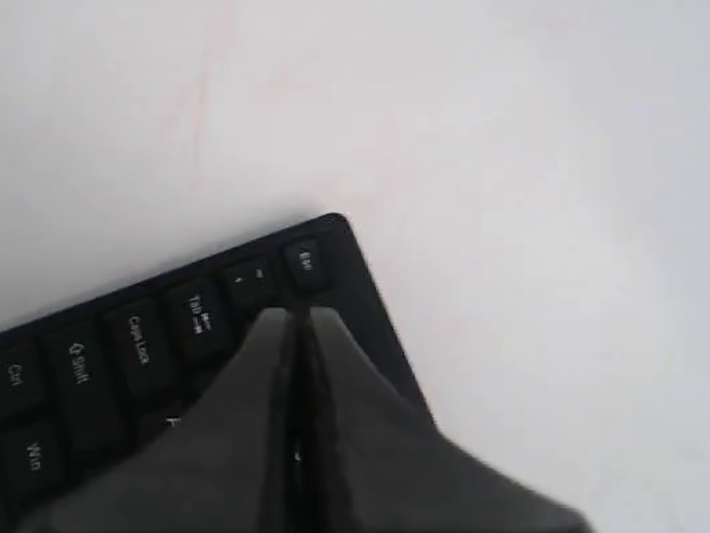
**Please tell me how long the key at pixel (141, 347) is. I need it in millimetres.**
about 28 millimetres

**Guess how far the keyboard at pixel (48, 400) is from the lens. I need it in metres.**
about 0.199 metres

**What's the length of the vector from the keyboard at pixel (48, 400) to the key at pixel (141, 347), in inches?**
about 1.2 inches

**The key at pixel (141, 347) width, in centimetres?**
about 1.6 centimetres

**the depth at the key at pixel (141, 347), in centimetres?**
about 20.4 centimetres

